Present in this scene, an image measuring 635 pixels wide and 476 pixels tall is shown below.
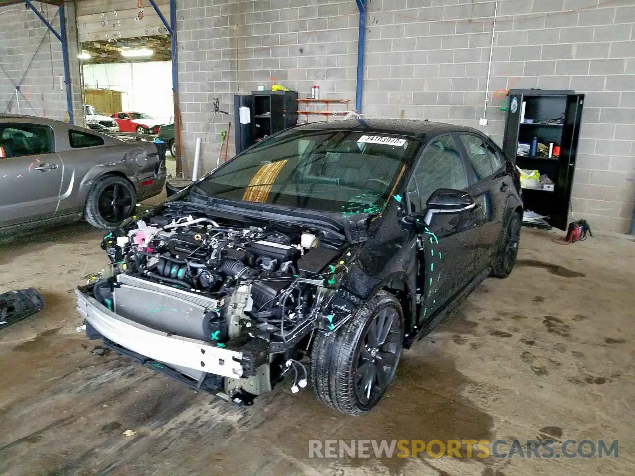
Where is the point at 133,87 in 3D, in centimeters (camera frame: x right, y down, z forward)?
(-1014, -829, 2692)

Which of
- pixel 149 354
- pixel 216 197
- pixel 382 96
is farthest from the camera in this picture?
pixel 382 96

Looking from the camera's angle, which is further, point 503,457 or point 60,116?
point 60,116

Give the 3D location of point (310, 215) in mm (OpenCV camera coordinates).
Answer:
(-37, -117, 2605)

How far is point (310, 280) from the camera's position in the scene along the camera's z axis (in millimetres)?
2166

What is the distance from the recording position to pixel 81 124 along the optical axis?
1212 cm

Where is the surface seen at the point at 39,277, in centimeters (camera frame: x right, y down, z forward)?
(-245, 35, 430)

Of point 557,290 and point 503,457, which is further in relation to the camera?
point 557,290

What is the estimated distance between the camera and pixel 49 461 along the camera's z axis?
212cm

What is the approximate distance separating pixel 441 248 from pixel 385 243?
22.3 inches

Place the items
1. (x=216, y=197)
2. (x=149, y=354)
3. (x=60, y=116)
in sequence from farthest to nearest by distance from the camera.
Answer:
(x=60, y=116)
(x=216, y=197)
(x=149, y=354)

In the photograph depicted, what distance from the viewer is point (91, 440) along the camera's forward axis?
7.40ft

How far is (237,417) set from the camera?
8.05ft

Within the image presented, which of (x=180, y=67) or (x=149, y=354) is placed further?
(x=180, y=67)

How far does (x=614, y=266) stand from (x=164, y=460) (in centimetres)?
478

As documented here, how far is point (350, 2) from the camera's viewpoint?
25.6 feet

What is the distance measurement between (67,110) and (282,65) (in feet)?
21.1

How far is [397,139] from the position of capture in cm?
301

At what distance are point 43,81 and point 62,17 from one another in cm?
168

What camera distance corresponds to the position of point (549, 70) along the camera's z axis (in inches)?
257

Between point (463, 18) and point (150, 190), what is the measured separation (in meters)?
4.95

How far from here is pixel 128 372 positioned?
9.27ft

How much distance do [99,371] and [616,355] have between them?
127 inches
